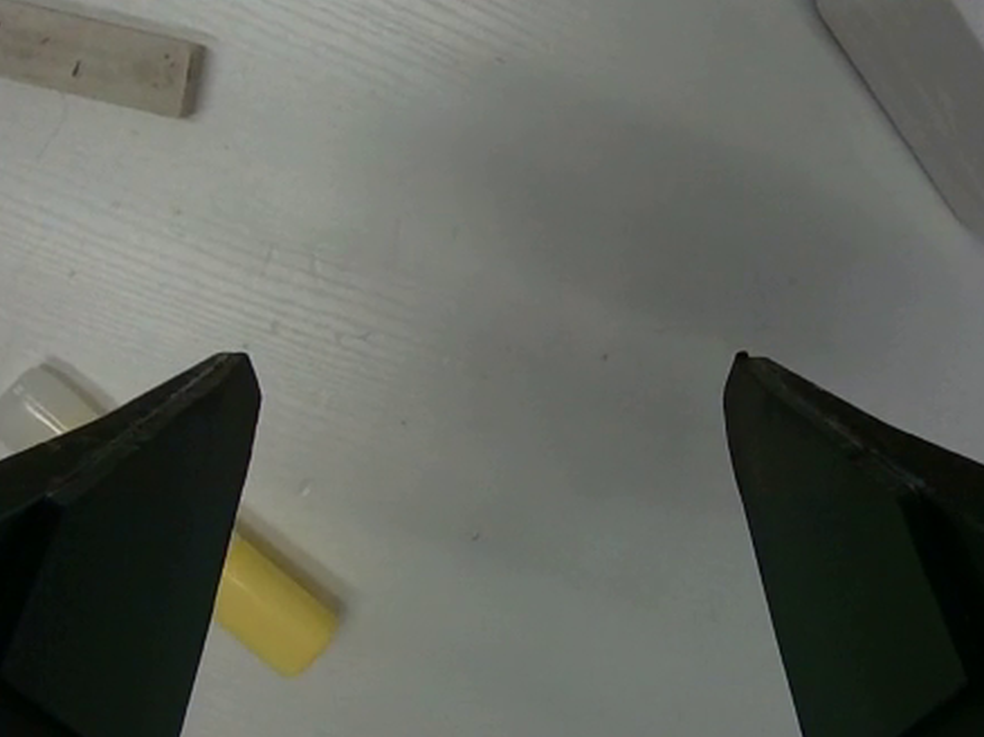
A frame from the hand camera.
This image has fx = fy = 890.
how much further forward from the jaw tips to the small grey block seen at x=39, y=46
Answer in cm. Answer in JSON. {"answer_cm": 10.7}
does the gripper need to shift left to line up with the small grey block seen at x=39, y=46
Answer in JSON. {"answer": true}
